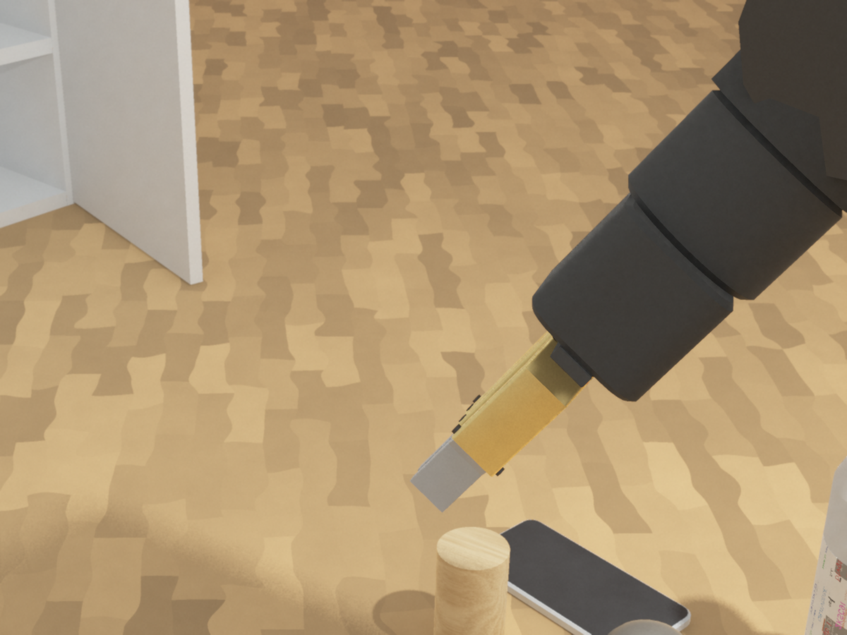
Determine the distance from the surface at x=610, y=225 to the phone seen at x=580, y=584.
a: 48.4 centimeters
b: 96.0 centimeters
a
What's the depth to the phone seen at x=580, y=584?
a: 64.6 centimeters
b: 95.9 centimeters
b
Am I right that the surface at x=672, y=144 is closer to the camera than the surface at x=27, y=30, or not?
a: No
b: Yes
b
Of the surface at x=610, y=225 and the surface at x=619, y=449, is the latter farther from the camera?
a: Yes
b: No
a
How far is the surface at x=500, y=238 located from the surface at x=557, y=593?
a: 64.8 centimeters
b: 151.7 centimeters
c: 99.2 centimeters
a
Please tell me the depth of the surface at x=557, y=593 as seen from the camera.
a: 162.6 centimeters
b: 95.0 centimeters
b
